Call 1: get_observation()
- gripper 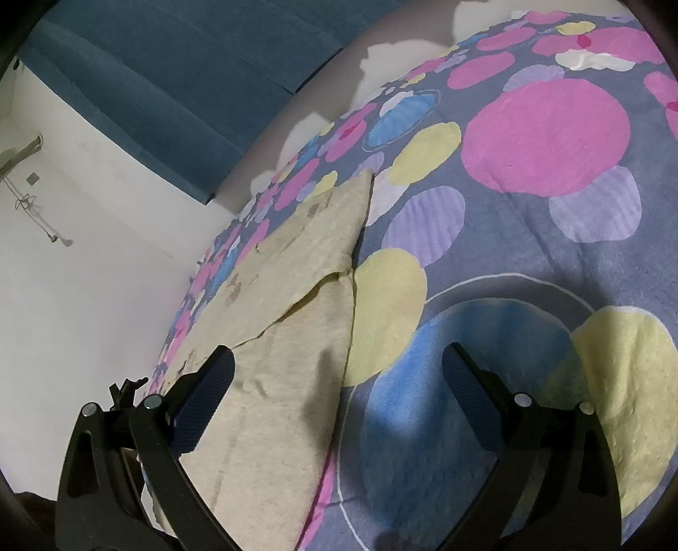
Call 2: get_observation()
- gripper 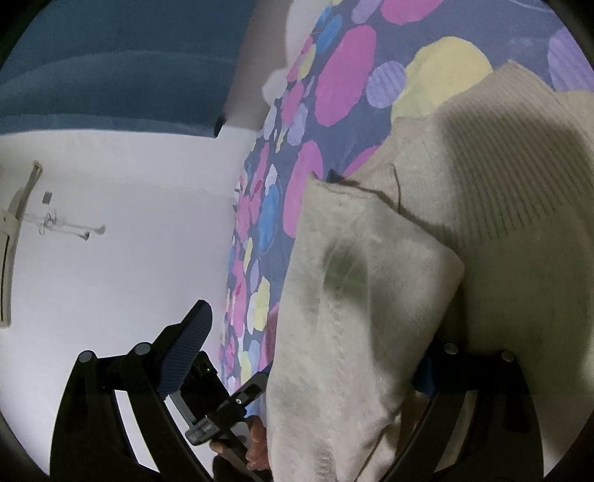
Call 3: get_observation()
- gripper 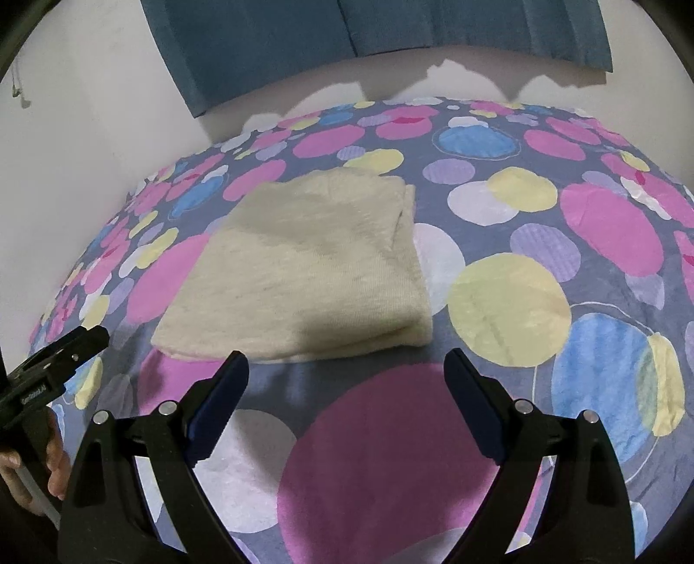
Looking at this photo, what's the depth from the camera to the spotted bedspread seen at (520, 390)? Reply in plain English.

That's 12.0 centimeters.

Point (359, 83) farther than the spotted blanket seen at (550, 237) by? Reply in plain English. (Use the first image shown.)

About 54.7 centimeters further away.

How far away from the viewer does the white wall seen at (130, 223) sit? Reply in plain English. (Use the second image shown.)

Approximately 100.4 centimeters.

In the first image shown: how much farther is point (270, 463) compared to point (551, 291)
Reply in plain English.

5.1 centimeters more distance.

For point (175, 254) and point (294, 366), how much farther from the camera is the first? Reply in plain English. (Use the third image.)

I'd say 15.0 centimeters.

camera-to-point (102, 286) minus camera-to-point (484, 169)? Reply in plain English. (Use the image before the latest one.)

Depth difference is 80.8 centimeters.

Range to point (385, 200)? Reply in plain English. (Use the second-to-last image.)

It's about 14.4 centimeters away.

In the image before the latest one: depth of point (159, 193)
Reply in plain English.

The depth is 108.7 centimeters.

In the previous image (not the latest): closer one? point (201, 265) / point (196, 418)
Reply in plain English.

Point (196, 418), I think.

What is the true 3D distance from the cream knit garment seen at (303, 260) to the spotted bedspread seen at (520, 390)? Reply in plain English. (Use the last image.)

It comes to 16.4 centimeters.

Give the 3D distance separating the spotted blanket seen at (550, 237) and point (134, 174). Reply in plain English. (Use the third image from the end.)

Looks like 140.1 centimeters.

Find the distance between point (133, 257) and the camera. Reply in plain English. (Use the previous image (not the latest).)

98.1 centimeters from the camera.

